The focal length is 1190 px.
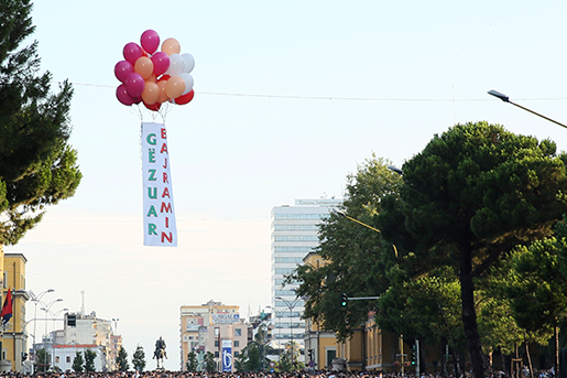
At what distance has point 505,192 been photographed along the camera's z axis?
56411 mm

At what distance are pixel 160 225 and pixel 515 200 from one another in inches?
1179

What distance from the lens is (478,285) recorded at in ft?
204

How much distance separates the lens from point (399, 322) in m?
70.1

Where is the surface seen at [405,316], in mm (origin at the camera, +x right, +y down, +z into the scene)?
(6898, 7231, 67638)

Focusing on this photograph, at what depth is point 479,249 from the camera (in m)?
61.4

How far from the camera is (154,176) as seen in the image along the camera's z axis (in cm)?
2859

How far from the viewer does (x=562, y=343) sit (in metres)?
66.6

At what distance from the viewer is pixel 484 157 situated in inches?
2292

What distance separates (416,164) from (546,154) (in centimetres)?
641

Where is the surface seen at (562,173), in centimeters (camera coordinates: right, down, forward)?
(1292, -70, 5609)

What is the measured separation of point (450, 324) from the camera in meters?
65.1

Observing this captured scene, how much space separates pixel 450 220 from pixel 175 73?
38311 mm

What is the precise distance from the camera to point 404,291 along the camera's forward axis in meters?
66.5

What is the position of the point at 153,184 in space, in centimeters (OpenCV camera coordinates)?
(-314, -11, 2870)
